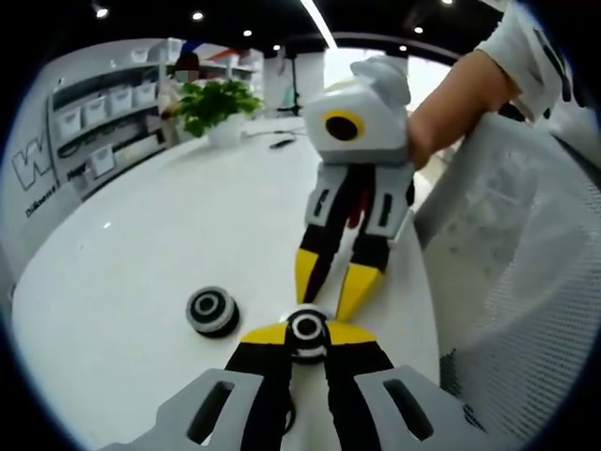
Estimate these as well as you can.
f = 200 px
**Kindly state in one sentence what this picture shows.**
The picture shows two yellow-tipped grippers meeting at a small round black and silver part above a white table.

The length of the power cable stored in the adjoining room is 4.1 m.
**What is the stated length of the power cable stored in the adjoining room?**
The stated length of the power cable is 4.1 m.

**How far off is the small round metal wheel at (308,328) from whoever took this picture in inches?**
5.0

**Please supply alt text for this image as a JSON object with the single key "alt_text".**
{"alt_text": "Fisheye view of two yellow-tipped grippers at a small round part over a white table, with a green plant and shelves behind."}

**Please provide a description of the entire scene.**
A fisheye view shows a white table with small round black and silver parts on it. Two grippers with yellow-tipped black fingers meet at one of these parts, and a person's arm is visible behind the farther gripper. A green plant, shelves holding white bins and ceiling lights appear in the background.

